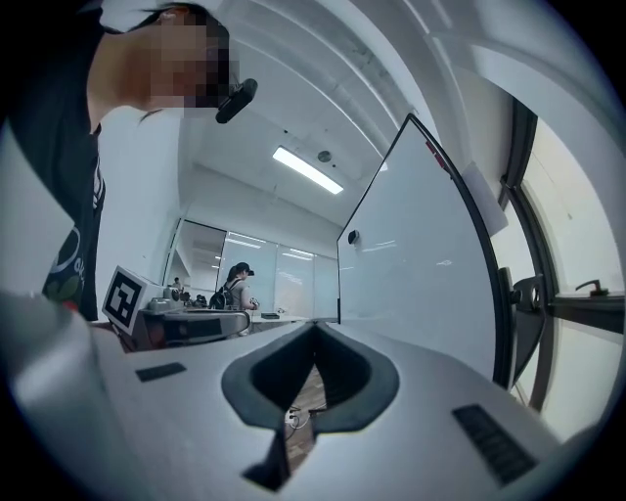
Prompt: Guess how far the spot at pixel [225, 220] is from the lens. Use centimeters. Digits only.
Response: 264.4

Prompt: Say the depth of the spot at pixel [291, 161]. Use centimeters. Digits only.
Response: 180.9

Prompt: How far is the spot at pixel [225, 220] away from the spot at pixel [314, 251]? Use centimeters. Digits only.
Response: 226.0

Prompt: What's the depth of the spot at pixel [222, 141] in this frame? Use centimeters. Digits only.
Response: 190.8

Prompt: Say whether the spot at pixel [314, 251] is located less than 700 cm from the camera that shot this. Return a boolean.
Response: True

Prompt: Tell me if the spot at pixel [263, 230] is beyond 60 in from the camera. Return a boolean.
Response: True

